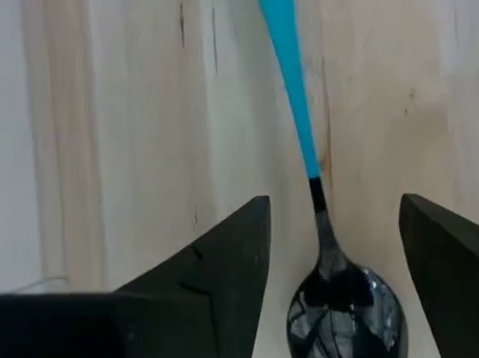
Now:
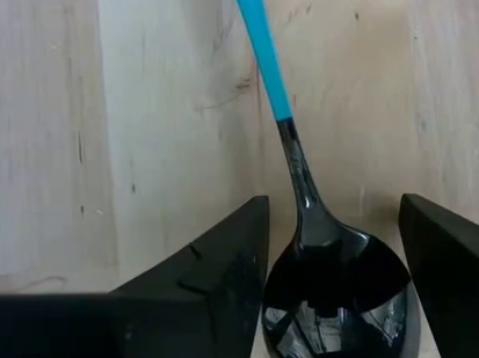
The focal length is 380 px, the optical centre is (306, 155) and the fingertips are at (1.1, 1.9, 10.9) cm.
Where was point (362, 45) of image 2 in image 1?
[409, 134]
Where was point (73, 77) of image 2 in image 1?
[190, 159]
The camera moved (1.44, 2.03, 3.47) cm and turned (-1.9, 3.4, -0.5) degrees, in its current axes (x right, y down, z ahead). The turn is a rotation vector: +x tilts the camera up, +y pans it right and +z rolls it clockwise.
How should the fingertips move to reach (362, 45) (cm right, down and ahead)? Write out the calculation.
Same point in image 1: (409, 134)
Lens distortion: small
With the camera's turn undone = (409, 134) rotated by (1.9, -3.4, 0.5) degrees = (386, 123)
Shift in y = 123 − 45 = 78 px
Pixels from centre = 123 − 155 = -32 px
Depth = (focal length × move down − pixels from centre × move ahead) / shift = (380 × 2.03 − (-32) × 3.47) / 78 = (771.4 − (-111.04)) / 78 = 882.44 / 78 = 11.3 cm
Right of the camera = (x − centre x) × depth / focal length = (362 − 306) × 11.3 / 380 = 1.7 cm
Down from the camera = (y − centre y) × depth / focal length = (45 − 155) × 11.3 / 380 = -3.3 cm
From the fingertips = (right, down, depth) − fingertips = (1.7, -3.3, 11.3) − (1.1, 1.9, 10.9) = (0.6, -5.2, 0.4) cm
Between the fingers? no
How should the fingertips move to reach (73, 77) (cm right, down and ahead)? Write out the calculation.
Same point in image 1: (190, 159)
Lens distortion: small
With the camera's turn undone = (190, 159) rotated by (1.9, -3.4, 0.5) degrees = (165, 145)
Shift in x = 165 − 73 = 92 px
Pixels from centre = 165 − 306 = -141 px
Depth = (focal length × move right − pixels from centre × move ahead) / shift = (380 × 1.44 − (-141) × 3.47) / 92 = (547.2 − (-489.27)) / 92 = 1036.47 / 92 = 11.3 cm
Right of the camera = (x − centre x) × depth / focal length = (73 − 306) × 11.3 / 380 = -6.9 cm
Down from the camera = (y − centre y) × depth / focal length = (77 − 155) × 11.3 / 380 = -2.3 cm
From the fingertips = (right, down, depth) − fingertips = (-6.9, -2.3, 11.3) − (1.1, 1.9, 10.9) = (-8.0, -4.2, 0.4) cm
Between the fingers? no
